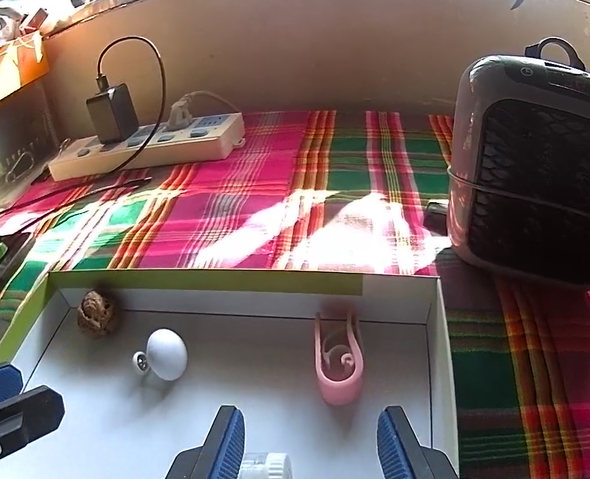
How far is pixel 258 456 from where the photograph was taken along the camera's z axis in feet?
0.444

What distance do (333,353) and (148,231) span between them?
195mm

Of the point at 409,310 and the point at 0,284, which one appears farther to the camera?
the point at 0,284

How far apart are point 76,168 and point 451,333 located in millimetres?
450

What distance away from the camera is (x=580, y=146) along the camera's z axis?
152 mm

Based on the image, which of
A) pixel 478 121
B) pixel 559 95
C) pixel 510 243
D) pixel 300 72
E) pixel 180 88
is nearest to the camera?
pixel 559 95

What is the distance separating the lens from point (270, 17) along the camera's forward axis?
1.469ft

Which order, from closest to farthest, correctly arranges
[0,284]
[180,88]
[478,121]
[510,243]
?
[478,121] < [510,243] < [0,284] < [180,88]

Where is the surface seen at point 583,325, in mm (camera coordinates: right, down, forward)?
(174, 43, 184)

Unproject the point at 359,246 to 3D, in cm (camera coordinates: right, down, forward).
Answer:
(4.2, 0.4, 25.6)

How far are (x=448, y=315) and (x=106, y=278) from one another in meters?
0.201

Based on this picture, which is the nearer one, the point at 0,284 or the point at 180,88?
the point at 0,284

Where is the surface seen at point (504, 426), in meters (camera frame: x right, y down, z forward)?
(0.098, 0.083, 0.146)

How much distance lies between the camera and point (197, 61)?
19.51 inches

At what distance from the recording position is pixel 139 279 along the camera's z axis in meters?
0.210

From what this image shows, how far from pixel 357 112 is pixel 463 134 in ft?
0.964

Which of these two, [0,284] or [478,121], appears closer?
[478,121]

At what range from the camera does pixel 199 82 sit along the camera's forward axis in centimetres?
51.2

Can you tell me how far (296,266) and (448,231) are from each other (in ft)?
0.328

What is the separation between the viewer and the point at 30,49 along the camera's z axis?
0.428 m

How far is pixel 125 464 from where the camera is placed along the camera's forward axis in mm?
150

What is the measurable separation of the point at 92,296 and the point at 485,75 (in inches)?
9.60

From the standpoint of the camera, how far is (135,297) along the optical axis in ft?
0.721
